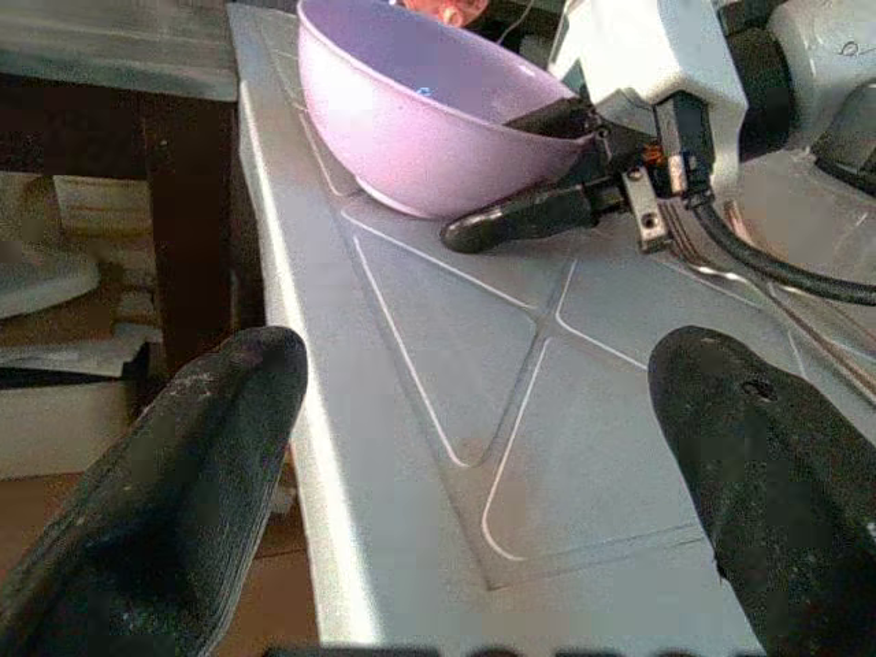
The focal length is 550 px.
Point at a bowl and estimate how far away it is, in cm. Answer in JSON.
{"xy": [412, 96], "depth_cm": 18.9}
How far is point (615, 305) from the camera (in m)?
0.24
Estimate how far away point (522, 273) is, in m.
0.24
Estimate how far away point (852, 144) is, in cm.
18.7
